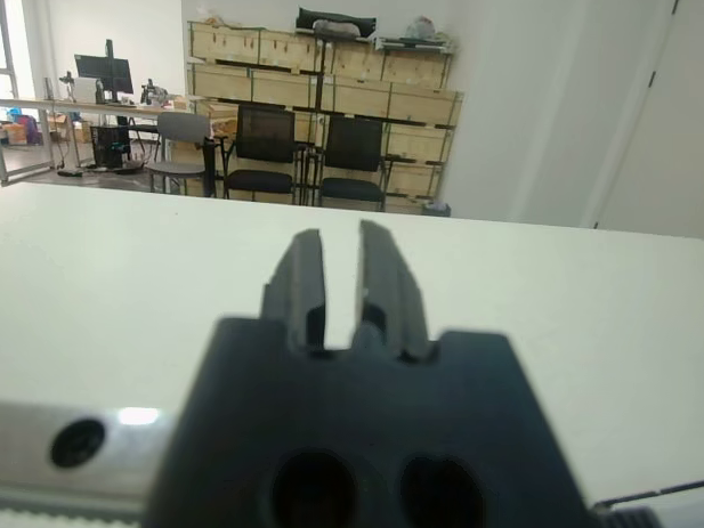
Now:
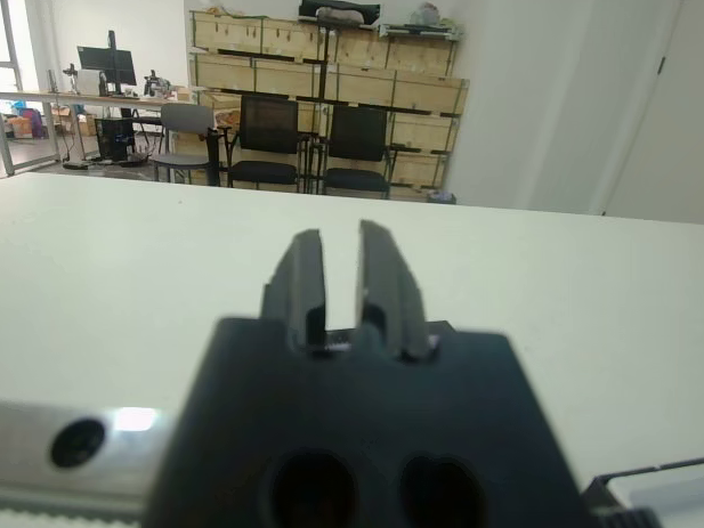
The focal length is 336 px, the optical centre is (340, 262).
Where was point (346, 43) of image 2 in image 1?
[342, 56]
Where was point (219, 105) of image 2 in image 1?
[216, 114]
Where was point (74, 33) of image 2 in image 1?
[72, 42]
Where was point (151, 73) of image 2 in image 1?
[148, 82]
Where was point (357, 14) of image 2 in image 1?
[354, 27]
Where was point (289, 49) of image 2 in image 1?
[286, 60]
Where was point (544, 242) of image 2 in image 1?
[540, 255]
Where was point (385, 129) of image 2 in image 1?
[380, 140]
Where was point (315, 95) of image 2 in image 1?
[312, 105]
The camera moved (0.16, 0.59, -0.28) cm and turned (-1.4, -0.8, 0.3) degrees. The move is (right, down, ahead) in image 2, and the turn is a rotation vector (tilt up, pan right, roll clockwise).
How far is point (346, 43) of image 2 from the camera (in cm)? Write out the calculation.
Match in image 1: (342, 56)
Lens distortion: small
Corrected for the turn = (342, 56) rotated by (1.4, 0.8, -0.3) degrees = (346, 44)
Parallax in y = 44 − 43 = 1 px, too small to triangulate
Depth by eye ≈ 235.6 cm
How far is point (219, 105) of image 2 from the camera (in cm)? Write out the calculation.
Match in image 1: (216, 114)
Lens distortion: small
Corrected for the turn = (216, 114) rotated by (1.4, 0.8, -0.3) degrees = (219, 106)
Parallax in y = 106 − 105 = 1 px, too small to triangulate
Depth by eye ≈ 244.5 cm
